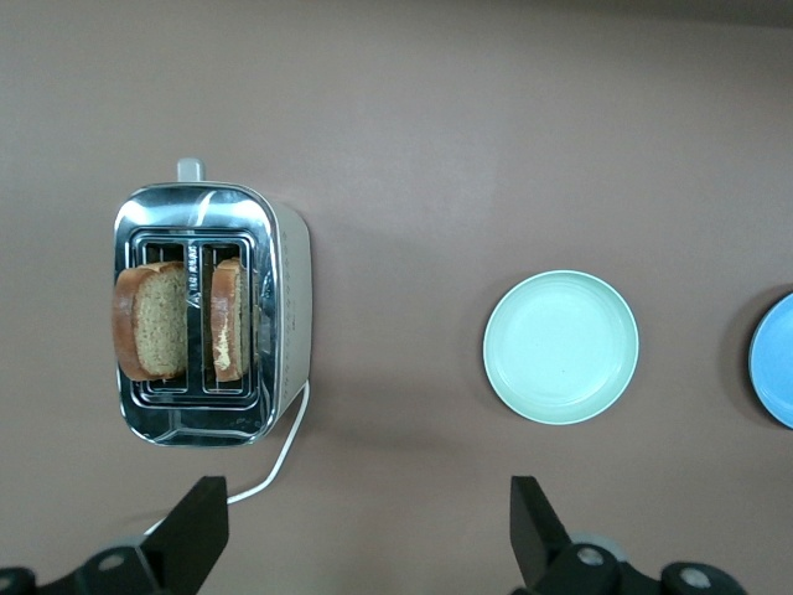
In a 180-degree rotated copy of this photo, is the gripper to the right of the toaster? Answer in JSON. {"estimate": "no"}
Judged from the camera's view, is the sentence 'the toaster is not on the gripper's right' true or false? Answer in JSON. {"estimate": "true"}
